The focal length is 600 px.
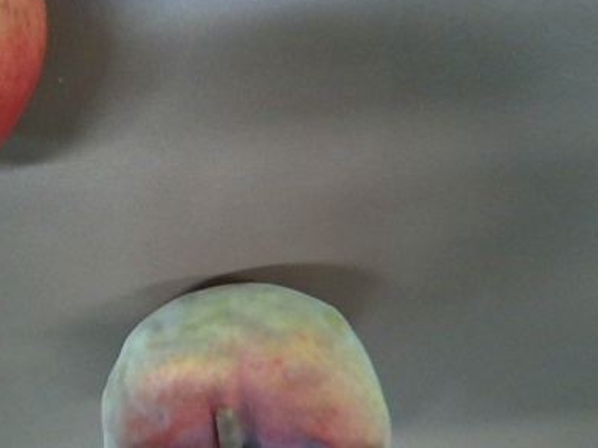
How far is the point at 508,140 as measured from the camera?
0.170 meters

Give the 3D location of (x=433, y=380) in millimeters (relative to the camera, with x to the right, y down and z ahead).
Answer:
(44, 51, 197)

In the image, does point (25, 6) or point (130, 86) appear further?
point (130, 86)

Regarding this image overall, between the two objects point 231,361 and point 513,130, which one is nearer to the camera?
point 231,361

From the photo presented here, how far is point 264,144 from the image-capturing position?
0.547ft

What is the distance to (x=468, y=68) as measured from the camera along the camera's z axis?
162 mm

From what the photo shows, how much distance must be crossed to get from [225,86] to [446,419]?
5.17 inches

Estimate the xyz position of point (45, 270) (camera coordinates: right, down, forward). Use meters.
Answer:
(-0.077, 0.014, 0.177)

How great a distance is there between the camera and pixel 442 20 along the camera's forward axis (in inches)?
6.21

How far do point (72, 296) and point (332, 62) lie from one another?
0.340 ft

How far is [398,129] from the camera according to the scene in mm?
167

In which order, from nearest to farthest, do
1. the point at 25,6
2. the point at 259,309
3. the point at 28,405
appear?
the point at 25,6, the point at 259,309, the point at 28,405

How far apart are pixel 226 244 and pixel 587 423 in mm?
138

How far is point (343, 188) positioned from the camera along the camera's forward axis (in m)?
0.172

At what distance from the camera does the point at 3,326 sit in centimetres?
18.3

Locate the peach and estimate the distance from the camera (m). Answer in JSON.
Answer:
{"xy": [245, 413], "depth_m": 0.135}

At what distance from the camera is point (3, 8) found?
115 millimetres

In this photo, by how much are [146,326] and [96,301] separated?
36 millimetres
